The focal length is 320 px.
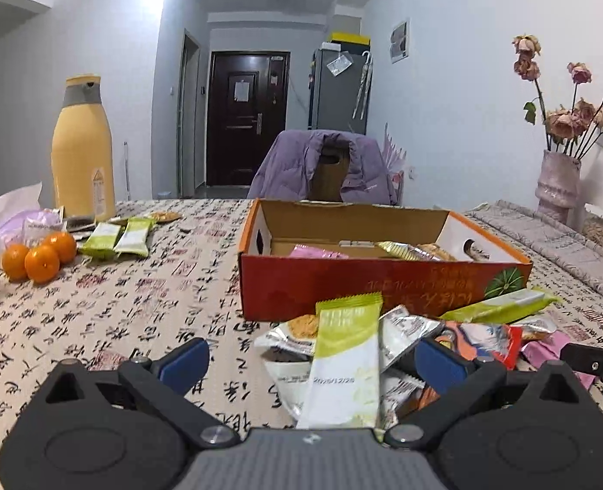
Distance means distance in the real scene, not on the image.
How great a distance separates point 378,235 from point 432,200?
4.559 feet

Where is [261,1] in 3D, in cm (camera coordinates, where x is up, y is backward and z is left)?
(317.8, -330.8, 55.1)

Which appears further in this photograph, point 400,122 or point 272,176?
point 400,122

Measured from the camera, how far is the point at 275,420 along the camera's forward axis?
191 millimetres

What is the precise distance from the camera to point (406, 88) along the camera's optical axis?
6.679 feet

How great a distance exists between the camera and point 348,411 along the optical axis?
15.3 cm

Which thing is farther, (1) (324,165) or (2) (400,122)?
(2) (400,122)

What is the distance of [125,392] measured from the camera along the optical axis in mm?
77

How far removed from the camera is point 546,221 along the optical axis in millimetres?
702

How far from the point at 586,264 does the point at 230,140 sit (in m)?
4.68

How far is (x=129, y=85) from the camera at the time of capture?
225.1 cm

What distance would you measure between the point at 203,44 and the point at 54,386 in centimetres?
472.5

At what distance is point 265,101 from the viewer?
443.8 centimetres

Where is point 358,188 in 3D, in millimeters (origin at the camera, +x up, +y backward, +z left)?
(236, -1309, -232)

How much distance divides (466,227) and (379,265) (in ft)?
0.83

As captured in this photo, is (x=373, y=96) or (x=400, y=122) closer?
(x=400, y=122)

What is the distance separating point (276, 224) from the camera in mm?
496

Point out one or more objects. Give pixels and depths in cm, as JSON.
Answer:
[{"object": "green-and-white bar", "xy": [346, 362], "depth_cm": 18.9}, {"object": "oranges", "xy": [39, 255], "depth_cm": 31.6}, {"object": "orange box", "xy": [381, 270], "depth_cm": 28.6}]
